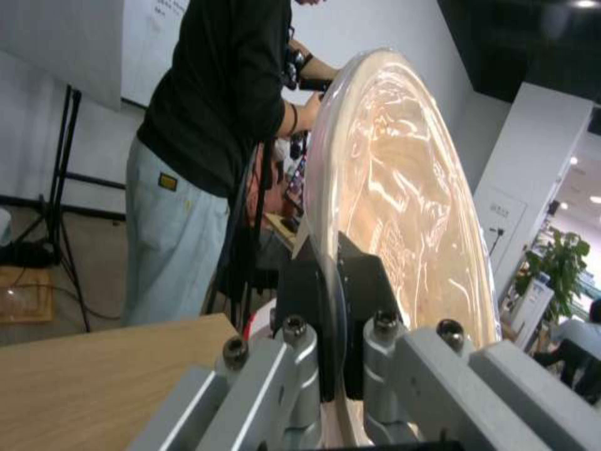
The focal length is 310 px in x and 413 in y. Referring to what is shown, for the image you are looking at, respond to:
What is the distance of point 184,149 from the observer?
0.803 m

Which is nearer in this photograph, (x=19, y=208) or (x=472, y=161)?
(x=19, y=208)

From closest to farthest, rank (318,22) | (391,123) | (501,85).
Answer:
(391,123)
(318,22)
(501,85)

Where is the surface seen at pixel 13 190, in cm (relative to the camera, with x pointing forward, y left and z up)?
(189.7, 180.6, 18.5)

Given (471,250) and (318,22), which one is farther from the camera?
(318,22)

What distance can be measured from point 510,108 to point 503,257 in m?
1.954

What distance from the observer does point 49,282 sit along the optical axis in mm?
1575

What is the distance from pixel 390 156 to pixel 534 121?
602.2 cm

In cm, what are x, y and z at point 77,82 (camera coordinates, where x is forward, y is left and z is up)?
(122.6, 90.5, 44.9)

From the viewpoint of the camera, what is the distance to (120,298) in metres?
1.785

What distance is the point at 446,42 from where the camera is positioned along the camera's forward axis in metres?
4.481

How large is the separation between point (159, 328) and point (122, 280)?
1.545 meters

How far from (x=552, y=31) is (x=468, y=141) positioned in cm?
175.5

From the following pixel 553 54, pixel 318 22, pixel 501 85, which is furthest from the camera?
pixel 501 85

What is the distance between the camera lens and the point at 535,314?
173.06 inches

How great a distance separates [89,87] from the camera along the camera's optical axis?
1.217 m

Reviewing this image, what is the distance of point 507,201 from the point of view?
494.4cm

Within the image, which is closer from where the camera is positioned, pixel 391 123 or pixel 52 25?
pixel 391 123

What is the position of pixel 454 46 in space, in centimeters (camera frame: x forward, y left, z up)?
(466.5, -238.3, 211.5)

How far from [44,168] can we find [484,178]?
5.791 m

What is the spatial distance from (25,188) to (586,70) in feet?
20.377

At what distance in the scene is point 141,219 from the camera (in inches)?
33.61

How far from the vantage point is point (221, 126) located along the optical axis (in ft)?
2.755
